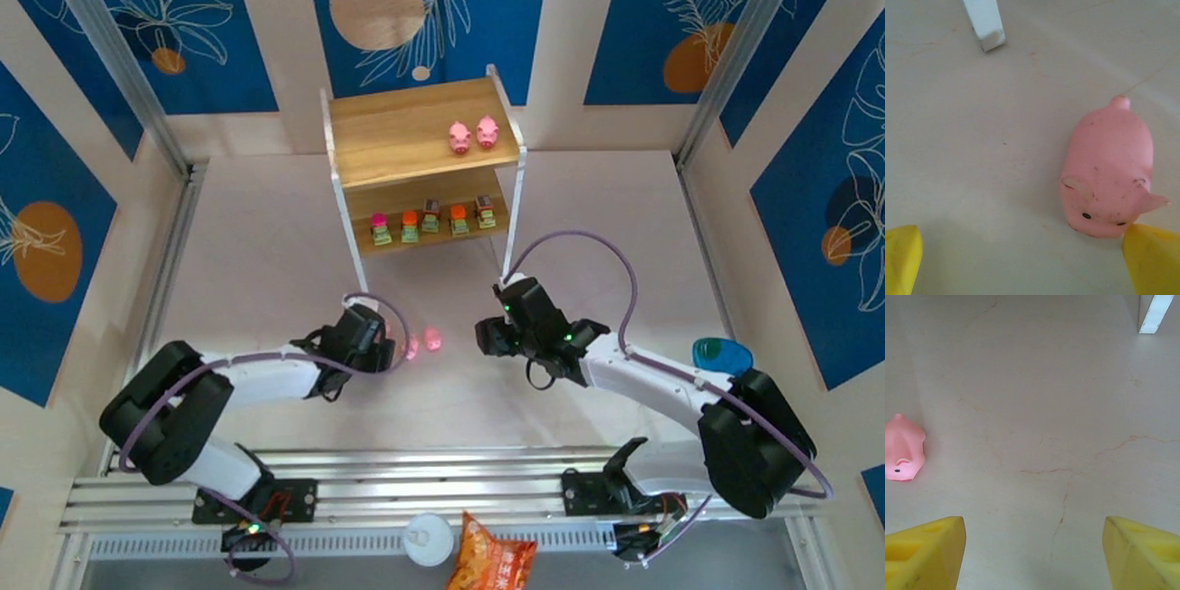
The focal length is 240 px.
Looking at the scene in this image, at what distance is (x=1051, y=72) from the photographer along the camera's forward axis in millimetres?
114

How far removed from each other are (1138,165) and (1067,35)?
0.073m

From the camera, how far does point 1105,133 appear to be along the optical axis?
0.084 m

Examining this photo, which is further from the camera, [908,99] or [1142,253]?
[908,99]

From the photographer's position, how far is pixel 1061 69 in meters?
0.114

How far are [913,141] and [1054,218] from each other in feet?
0.237

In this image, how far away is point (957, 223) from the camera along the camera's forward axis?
3.99 inches

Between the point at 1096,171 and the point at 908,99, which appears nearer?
the point at 1096,171

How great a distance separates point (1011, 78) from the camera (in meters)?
0.114

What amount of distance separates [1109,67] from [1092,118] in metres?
0.038

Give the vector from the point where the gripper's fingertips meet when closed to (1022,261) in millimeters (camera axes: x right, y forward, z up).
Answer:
(0, 4, -12)

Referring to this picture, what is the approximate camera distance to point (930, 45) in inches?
4.66

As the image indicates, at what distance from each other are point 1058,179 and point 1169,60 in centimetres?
7.5

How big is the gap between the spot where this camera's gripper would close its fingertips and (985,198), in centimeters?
2.3

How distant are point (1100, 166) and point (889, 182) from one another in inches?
3.59

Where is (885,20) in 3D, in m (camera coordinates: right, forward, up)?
(-0.078, 0.122, 0.068)

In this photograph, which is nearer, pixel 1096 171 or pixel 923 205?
pixel 1096 171

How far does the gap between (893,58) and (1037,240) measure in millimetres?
112

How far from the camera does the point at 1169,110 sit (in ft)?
0.356

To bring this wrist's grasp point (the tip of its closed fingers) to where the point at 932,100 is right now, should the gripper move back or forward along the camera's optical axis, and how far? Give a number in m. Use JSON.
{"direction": "forward", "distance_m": 0.019}

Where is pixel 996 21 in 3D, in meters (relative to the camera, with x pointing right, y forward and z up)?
(-0.015, 0.097, 0.051)

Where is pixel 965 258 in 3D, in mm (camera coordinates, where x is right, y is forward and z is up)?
(-28, 98, -46)

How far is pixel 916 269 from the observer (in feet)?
0.288

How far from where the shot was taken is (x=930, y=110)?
0.111 metres

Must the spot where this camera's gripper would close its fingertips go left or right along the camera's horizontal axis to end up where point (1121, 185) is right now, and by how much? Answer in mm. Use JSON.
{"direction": "right", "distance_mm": 32}
